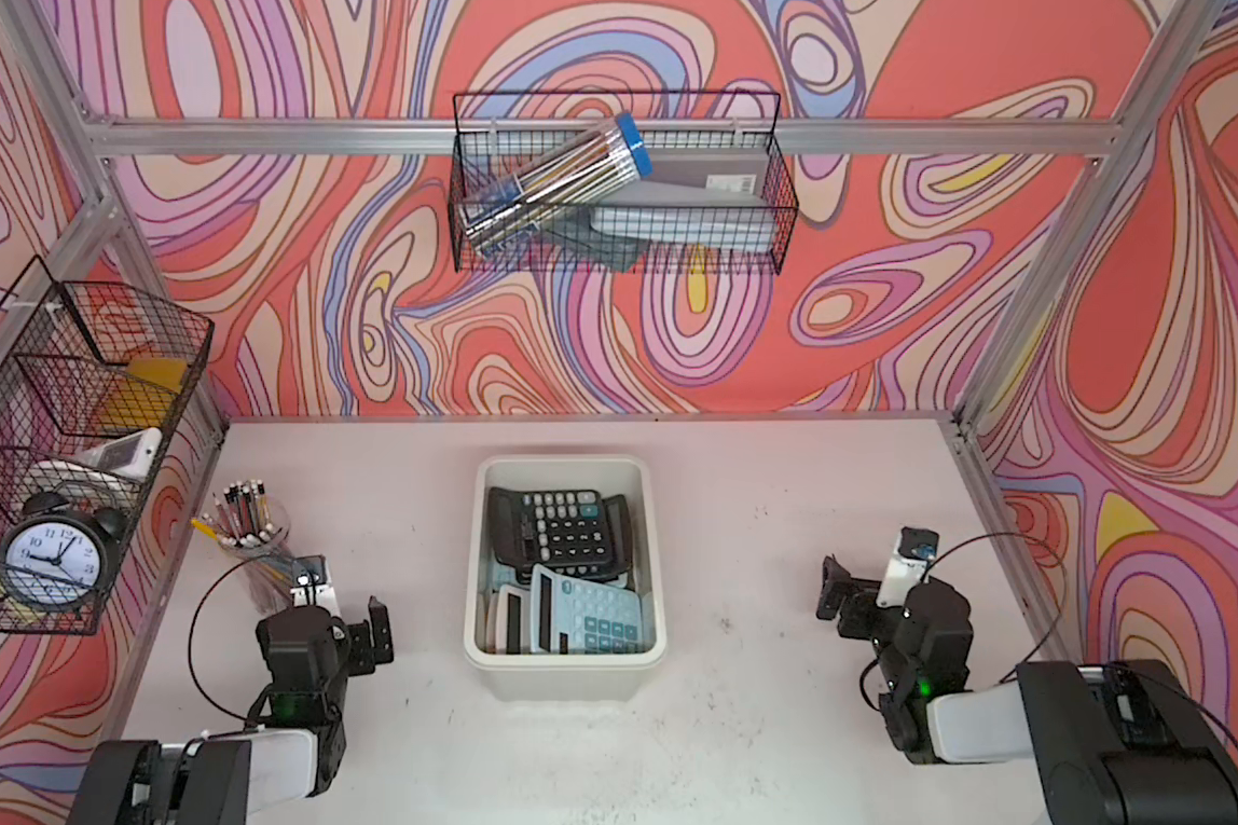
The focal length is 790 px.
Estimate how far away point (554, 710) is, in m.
0.928
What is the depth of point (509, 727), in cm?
91.8
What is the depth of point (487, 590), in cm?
98.2
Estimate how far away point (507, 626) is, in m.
0.900
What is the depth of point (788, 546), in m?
1.159
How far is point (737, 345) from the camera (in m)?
1.173
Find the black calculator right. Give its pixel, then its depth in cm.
(581, 531), 97.1 cm
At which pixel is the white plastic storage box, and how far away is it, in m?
(608, 676), 0.813 m
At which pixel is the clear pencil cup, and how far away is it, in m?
(237, 514), 0.937 m
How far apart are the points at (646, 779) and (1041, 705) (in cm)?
45.5
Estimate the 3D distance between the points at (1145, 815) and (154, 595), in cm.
109.1
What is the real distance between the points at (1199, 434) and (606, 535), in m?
0.634
